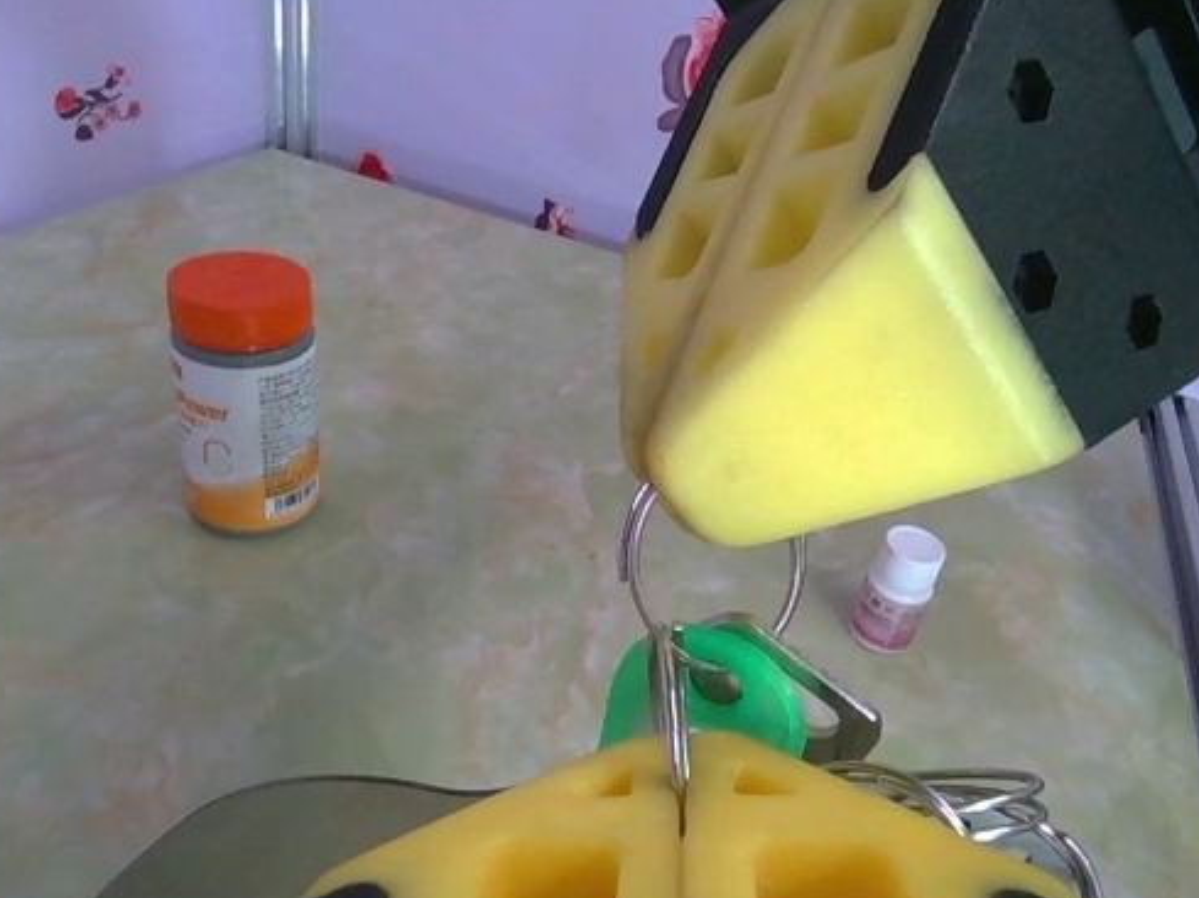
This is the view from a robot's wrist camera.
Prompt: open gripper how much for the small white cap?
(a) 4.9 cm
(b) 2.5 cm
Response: (b) 2.5 cm

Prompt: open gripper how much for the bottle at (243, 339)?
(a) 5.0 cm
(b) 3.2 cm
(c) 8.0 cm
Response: (a) 5.0 cm

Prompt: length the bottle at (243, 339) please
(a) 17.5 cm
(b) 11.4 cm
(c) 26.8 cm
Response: (b) 11.4 cm

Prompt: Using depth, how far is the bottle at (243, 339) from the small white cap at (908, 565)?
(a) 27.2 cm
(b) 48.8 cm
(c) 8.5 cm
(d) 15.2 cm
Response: (a) 27.2 cm

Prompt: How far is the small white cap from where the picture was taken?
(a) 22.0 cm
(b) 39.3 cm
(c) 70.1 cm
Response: (b) 39.3 cm

